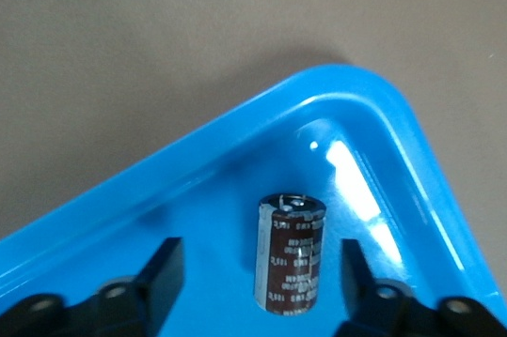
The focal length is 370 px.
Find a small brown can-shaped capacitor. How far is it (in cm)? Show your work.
Location: (292, 254)
Edges: (285, 316), (293, 195)
Apparent span = sqrt((293 - 285)^2 + (316 - 195)^2) = 121 px
Physical span ≈ 5.2 cm
Distance = focal length * physical span / apparent span = 370 * 5.2 / 121 = 15.9 cm
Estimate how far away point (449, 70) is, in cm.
17.6
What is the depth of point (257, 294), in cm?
16.1
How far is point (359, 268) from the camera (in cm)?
13.0
